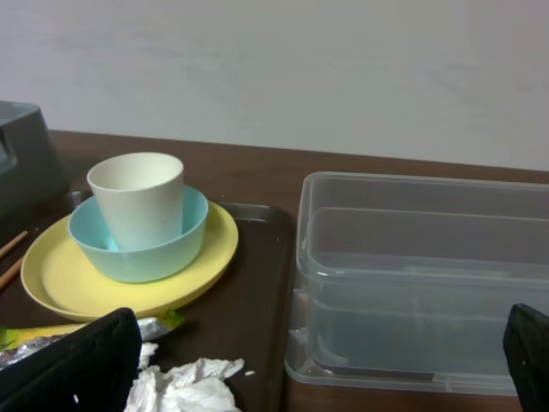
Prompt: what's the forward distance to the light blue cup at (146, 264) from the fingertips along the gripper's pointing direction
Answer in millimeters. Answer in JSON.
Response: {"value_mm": 184}

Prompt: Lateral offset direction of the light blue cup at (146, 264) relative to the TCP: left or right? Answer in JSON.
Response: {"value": "left"}

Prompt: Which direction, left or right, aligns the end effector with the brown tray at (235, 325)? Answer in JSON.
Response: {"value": "left"}

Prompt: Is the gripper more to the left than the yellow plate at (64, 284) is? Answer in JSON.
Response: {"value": false}

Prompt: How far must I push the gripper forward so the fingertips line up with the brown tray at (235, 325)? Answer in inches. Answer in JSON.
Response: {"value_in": 6.1}

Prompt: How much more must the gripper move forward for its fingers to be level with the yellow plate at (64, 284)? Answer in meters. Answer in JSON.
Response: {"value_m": 0.183}

